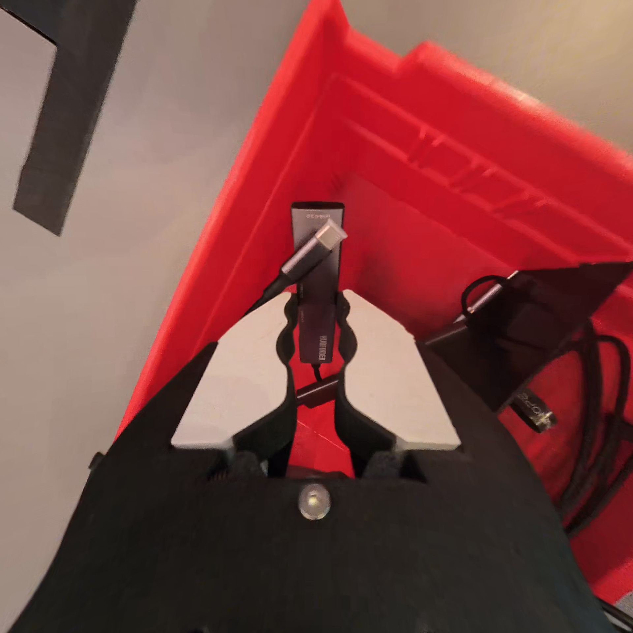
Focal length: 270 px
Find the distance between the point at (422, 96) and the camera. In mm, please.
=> ~90 millimetres
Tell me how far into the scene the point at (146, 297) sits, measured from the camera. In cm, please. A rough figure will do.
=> ~23 centimetres
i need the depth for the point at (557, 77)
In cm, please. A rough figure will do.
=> ~15 centimetres
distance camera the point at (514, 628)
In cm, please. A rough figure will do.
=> ~4 centimetres
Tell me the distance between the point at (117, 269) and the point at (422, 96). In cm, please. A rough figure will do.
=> ~25 centimetres
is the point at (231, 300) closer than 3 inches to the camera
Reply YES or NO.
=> NO
